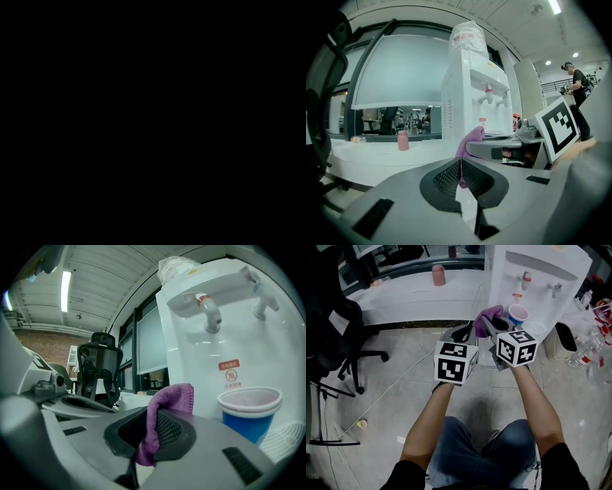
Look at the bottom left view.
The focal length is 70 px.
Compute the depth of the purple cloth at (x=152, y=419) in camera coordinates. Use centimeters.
8.5 centimeters

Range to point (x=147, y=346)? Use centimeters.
122.5 centimeters

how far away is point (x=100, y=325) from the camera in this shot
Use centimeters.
217.2 centimeters

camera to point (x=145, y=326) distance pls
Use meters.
1.323 meters

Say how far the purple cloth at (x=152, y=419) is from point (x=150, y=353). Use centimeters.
111.9 centimeters

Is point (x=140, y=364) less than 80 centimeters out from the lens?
nope

